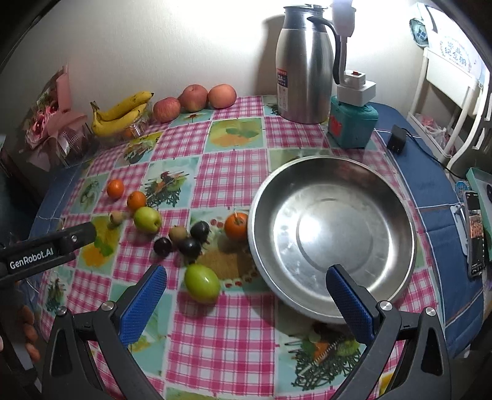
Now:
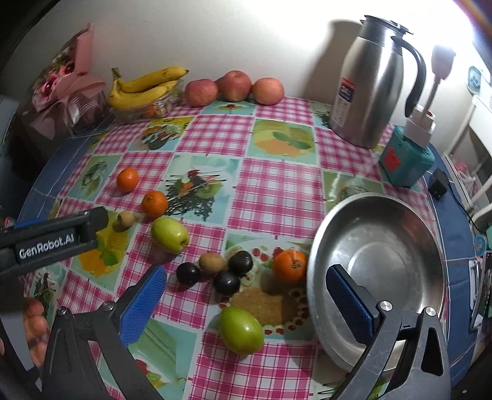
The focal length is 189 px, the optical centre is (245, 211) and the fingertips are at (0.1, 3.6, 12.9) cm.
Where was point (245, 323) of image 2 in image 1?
[204, 275]
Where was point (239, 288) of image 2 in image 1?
[201, 251]
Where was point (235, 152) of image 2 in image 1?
[196, 152]
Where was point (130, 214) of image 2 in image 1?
[119, 214]
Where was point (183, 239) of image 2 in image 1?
[156, 219]
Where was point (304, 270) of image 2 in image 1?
[245, 226]
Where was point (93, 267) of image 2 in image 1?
[95, 261]
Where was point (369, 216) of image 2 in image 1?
[314, 177]
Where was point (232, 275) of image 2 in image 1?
[193, 240]
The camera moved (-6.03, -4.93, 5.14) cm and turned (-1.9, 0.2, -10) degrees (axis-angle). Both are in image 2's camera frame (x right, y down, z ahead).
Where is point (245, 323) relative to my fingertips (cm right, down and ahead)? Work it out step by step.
Match in image 1: (204, 275)
Lens distortion: too large to triangulate
Depth ≈ 14.8 cm
Right of the camera ≈ 0.0 cm
Down from the camera ≈ 10.0 cm
Offset = (right, down, depth) − fingertips = (0.0, 10.0, 14.8) − (0.1, 3.6, 12.9) = (-0.1, 6.4, 1.9) cm
If I closed now, would that point be between the fingertips? no
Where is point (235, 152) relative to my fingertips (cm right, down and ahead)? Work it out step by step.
Match in image 1: (196, 152)
Lens distortion: too large to triangulate
Depth ≈ 29.8 cm
Right of the camera ≈ -1.6 cm
Down from the camera ≈ -9.6 cm
Offset = (right, down, depth) − fingertips = (-1.6, -9.6, 29.8) − (0.1, 3.6, 12.9) = (-1.7, -13.2, 16.9) cm
If I closed now, would that point be between the fingertips? no
